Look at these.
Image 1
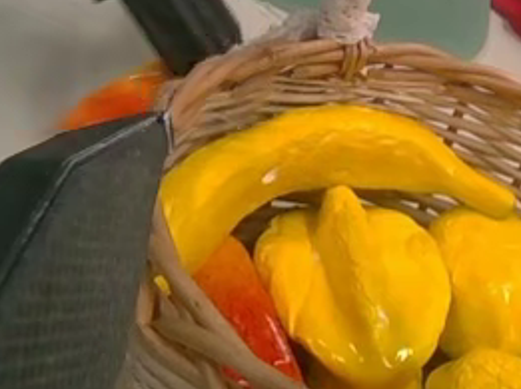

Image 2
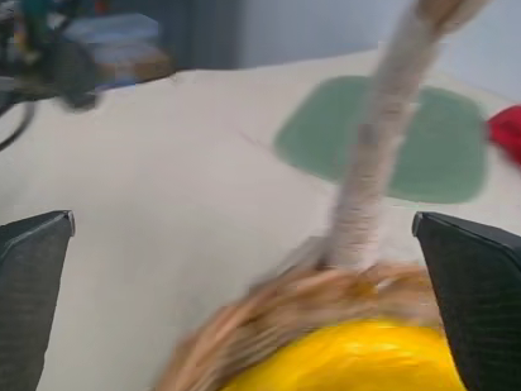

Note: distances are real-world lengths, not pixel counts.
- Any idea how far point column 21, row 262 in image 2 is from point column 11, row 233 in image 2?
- Straight line: 0.5 cm.
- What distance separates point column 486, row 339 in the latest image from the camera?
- Roughly 8.1 cm.
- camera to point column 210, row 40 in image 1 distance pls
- Approximately 35.8 cm.
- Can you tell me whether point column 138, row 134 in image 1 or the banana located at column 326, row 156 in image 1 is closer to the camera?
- It's point column 138, row 134 in image 1.
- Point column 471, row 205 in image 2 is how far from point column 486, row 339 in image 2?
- It's about 41.8 cm.
